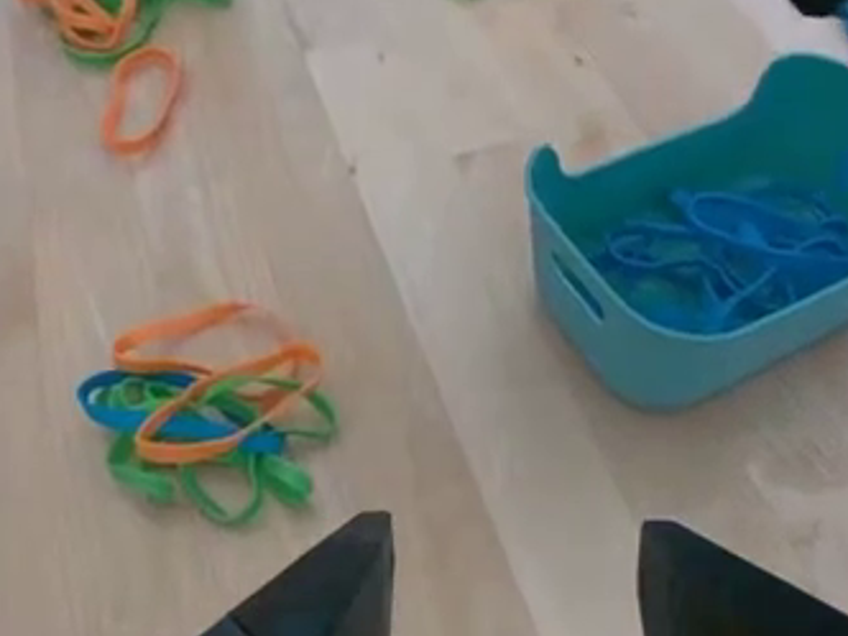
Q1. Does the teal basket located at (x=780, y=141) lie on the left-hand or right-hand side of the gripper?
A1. Going by the photo, right.

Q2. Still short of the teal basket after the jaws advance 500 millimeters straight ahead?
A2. Nope

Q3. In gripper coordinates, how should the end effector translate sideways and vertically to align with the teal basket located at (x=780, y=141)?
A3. You'd move 132 millimeters to the right and 38 millimeters up.

